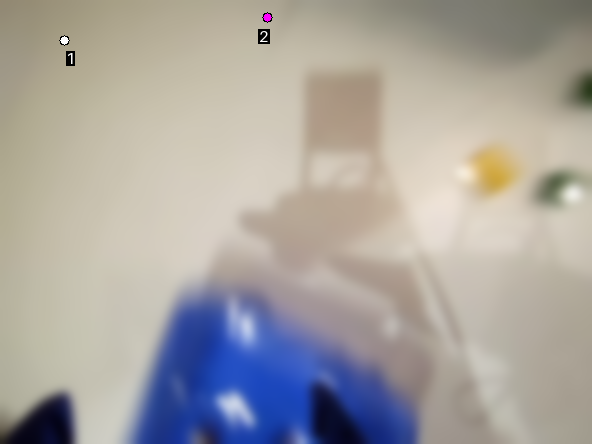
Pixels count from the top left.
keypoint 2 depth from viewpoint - 225 millimetres.
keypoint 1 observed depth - 263 millimetres.
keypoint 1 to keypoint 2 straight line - 177 millimetres.
